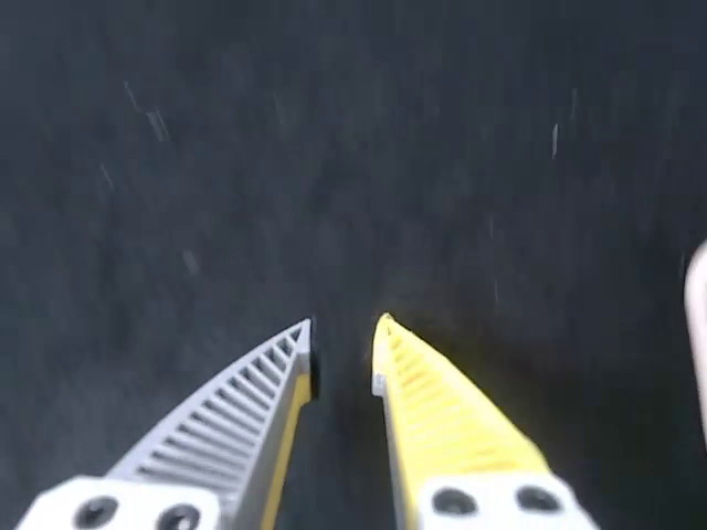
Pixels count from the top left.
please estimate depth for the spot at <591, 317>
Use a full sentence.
The spot at <591, 317> sits 13.4 cm from the camera.

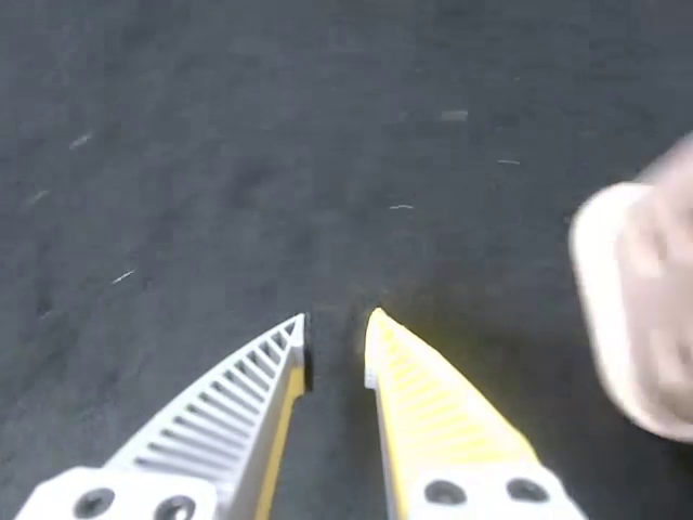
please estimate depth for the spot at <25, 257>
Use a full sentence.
The spot at <25, 257> sits 16.0 cm from the camera.

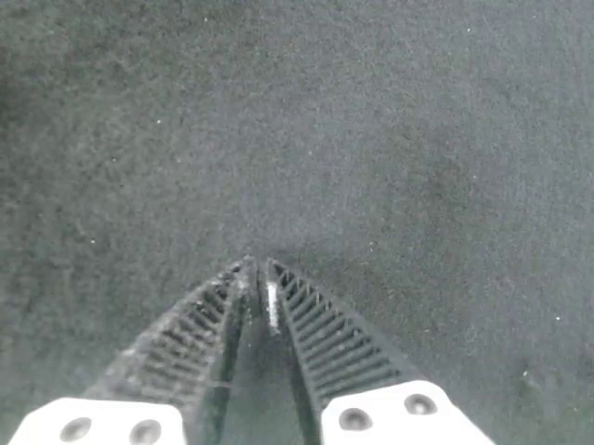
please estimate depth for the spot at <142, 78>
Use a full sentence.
The spot at <142, 78> sits 14.6 cm from the camera.

